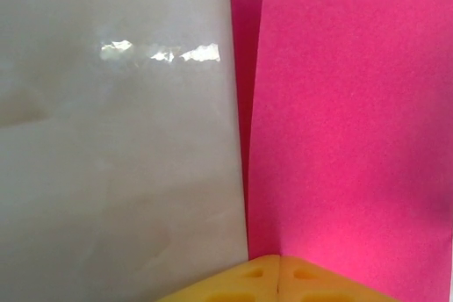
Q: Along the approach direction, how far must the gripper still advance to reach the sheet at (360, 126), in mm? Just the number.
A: 17
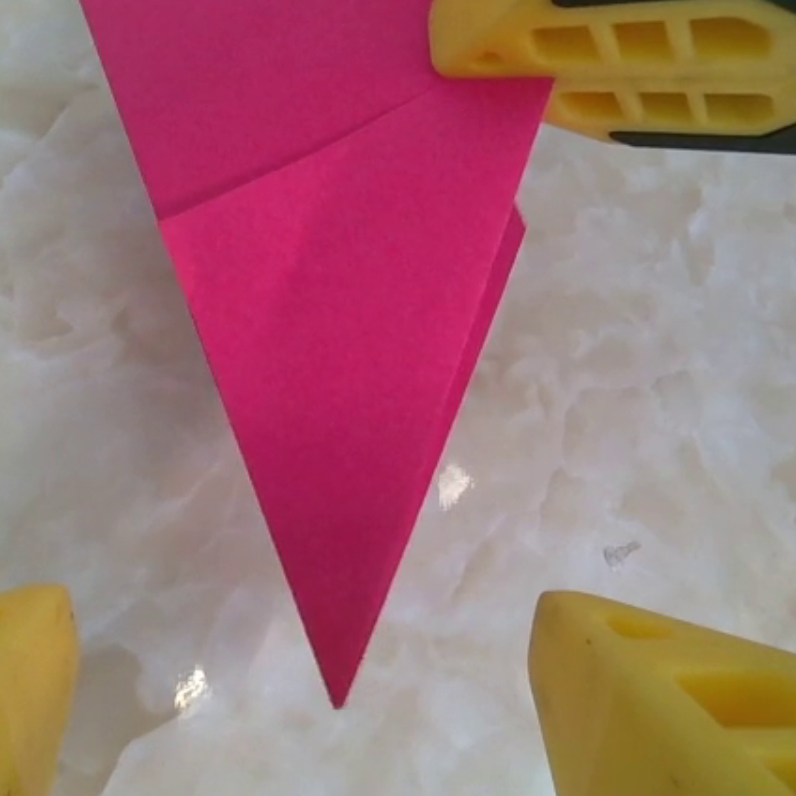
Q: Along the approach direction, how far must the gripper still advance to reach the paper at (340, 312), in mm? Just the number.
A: 50
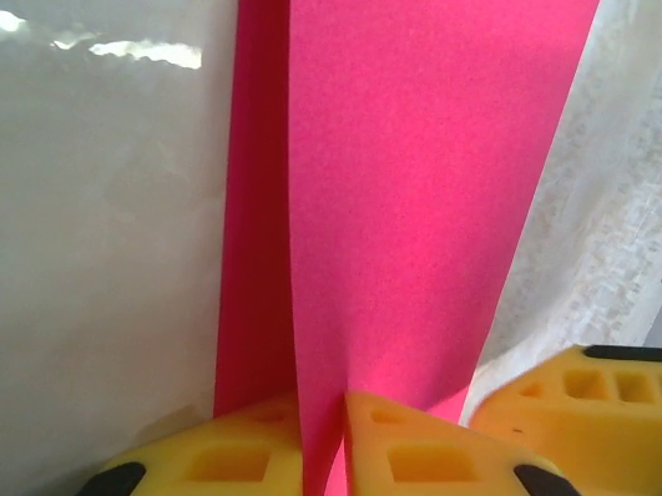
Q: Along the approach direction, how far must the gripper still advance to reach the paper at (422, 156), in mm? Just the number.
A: 17
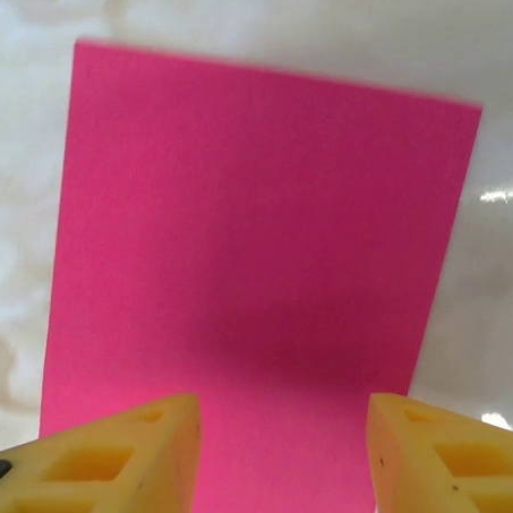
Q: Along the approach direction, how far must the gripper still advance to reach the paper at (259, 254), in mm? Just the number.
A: 25
